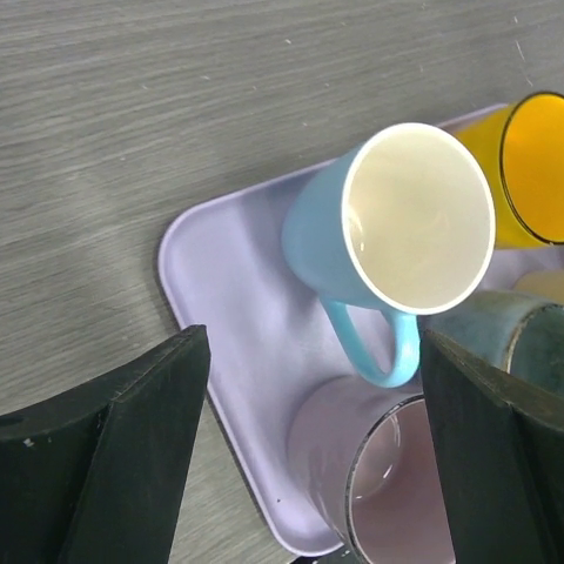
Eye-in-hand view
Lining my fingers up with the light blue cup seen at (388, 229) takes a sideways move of 4 cm to the right.
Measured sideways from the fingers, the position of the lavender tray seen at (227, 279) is 5 cm to the left.
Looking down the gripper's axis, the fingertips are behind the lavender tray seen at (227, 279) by 9 cm.
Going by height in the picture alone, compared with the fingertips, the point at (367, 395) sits lower.
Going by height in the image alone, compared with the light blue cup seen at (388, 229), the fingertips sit lower.
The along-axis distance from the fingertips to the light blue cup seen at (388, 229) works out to 11 cm.
